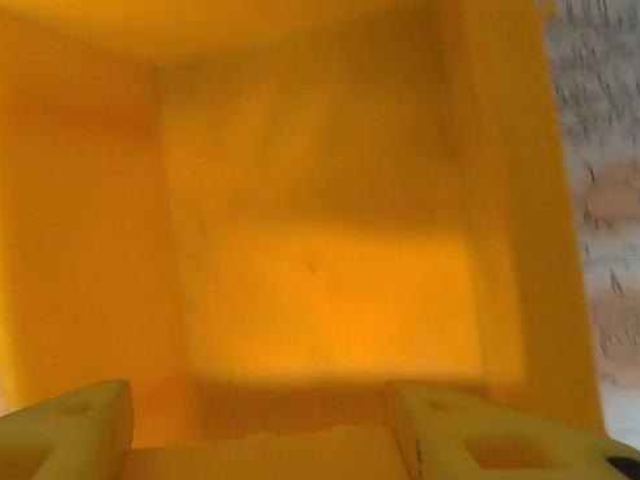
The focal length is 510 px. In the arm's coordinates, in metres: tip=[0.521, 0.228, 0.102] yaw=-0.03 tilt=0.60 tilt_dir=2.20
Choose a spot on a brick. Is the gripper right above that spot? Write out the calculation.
Brick: at (262, 478)
Spot straight below the gripper: (347, 323)
Gap right in the image ≈ 0.005 m (measured parallel to the ground, though from here the point appears left of the landing spot)
Gap up in the image ≈ -0.008 m
Image right, in the arm's axes = (cos(yaw), sin(yaw)) = (cos(-0.03), sin(-0.03)) = (1.000, -0.030)
Image up, in the arm's axes = (-sin(yaw), cos(yaw)) = (0.030, 1.000)
Move = gap right · image right + gap up · image up = 0.005 · (1.000, -0.030) + (-0.008) · (0.030, 1.000) = (0.005, -0.008) m
Goal = tip + move = (0.521, 0.228) + (0.005, -0.008) = (0.526, 0.220) m
Distance to move = √(0.005² + (-0.008)²) = 0.009 m
Lined up (within 0.02 m)? 0.009 < 0.02, so yes
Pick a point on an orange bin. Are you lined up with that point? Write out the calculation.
Orange bin: at (66, 222)
Spot straight below the gripper: (347, 323)
Gap right in the image ≈ -0.060 m
Gap up in the image ≈ 0.033 m
Image right, in the arm's axes = (cos(yaw), sin(yaw)) = (cos(-0.03), sin(-0.03)) = (1.000, -0.030)
Image up, in the arm's axes = (-sin(yaw), cos(yaw)) = (0.030, 1.000)
Move = gap right · image right + gap up · image up = -0.060 · (1.000, -0.030) + 0.033 · (0.030, 1.000) = (-0.059, 0.035) m
Goal = tip + move = (0.521, 0.228) + (-0.059, 0.035) = (0.462, 0.263) m
Distance to move = √((-0.059)² + 0.035²) = 0.069 m
Lined up (within 0.02 m)? 0.069 ≥ 0.02, so no
